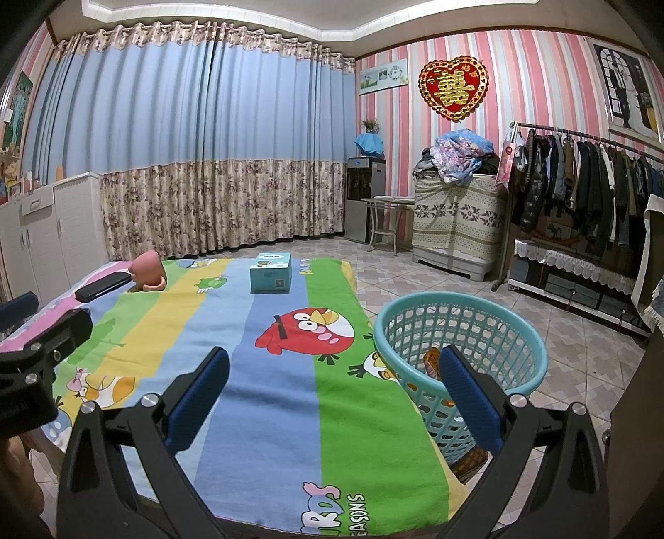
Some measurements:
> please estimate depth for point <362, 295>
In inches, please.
Point <362, 295> sits about 64.2 inches away.
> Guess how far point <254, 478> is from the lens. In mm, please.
I'd estimate 133 millimeters.
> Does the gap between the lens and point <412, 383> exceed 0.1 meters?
Yes.
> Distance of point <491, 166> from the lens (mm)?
Depth: 1724 millimeters.
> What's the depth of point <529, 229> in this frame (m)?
Maybe 1.403 meters.
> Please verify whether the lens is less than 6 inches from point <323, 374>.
No.
